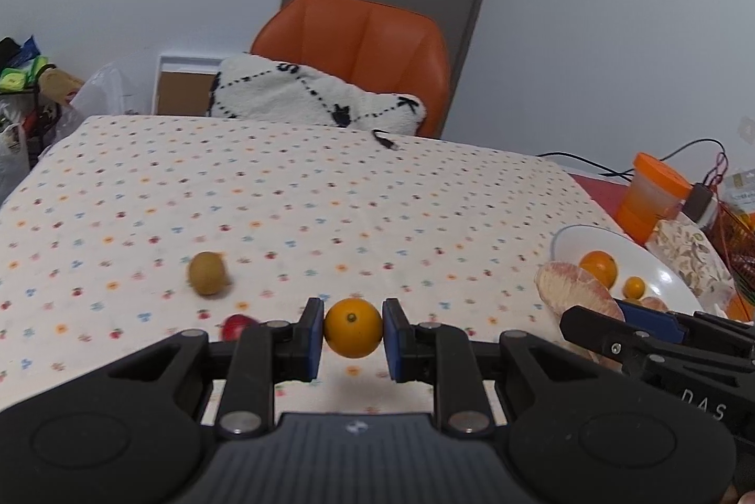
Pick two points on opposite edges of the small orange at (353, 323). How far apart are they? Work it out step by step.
True size ≈ 2.3 cm
Endpoints: (353, 298), (353, 358)
Size in the image = 358 - 298 = 60 px
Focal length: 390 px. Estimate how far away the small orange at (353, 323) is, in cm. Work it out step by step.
Depth = focal length × true size / size in the image = 390 × 2.3 / 60 = 14.9 cm
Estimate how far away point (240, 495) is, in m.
0.042
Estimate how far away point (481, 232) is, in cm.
36.4
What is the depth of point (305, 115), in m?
0.788
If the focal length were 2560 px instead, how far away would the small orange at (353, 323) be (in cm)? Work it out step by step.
Depth = focal length × true size / size in the image = 2560 × 2.3 / 60 = 98.1 cm
